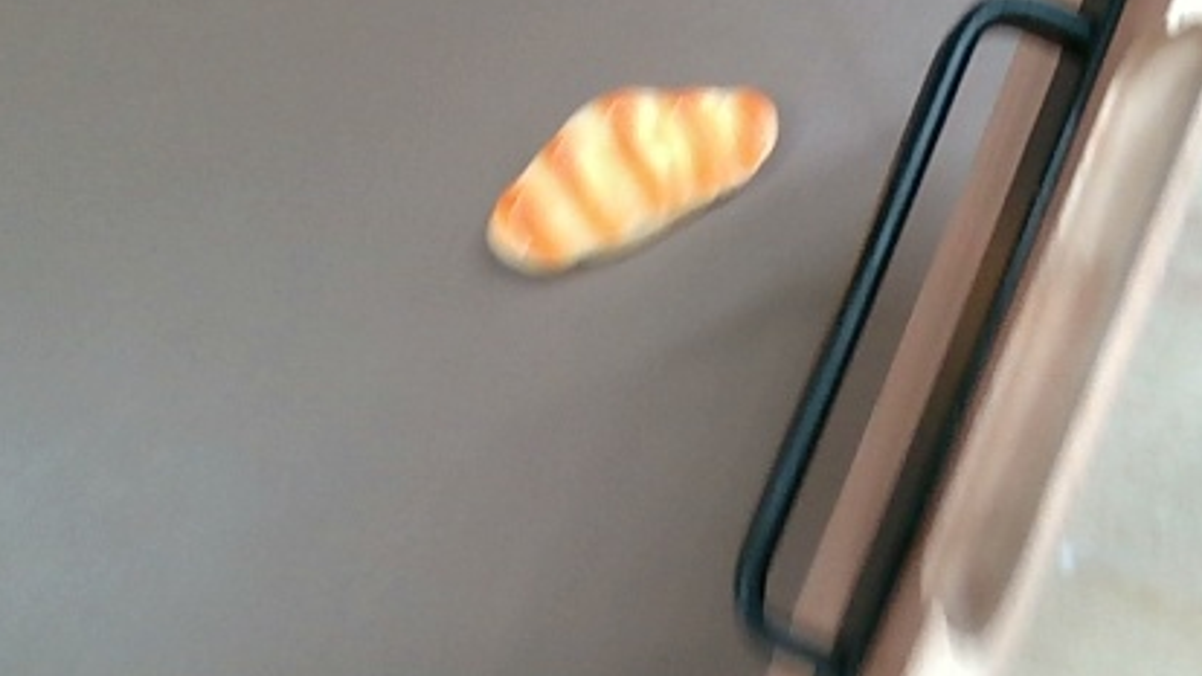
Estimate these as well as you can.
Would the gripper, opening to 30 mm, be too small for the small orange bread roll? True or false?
True.
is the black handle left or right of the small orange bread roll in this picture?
Right.
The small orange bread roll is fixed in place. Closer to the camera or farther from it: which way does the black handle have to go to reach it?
Farther.
